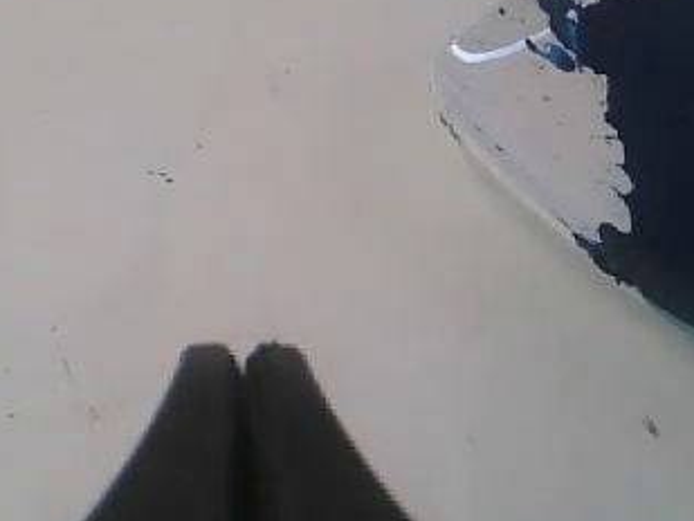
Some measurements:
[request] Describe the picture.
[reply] Two dark gripper fingers point over a pale, speckled surface, with a curved-edged object, part pale and part very dark with a ragged boundary, at the upper right.
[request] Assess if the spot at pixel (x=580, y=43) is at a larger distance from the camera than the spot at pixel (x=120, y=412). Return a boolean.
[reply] True
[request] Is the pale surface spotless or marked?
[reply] It is marked with a few small dark specks.
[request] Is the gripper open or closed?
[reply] Closed, or nearly so.
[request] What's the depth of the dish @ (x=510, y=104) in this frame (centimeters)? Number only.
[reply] 31.2
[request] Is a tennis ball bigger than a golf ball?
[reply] Yes, a tennis ball is bigger than a golf ball.
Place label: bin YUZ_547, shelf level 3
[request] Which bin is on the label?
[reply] The label says bin YUZ_547.
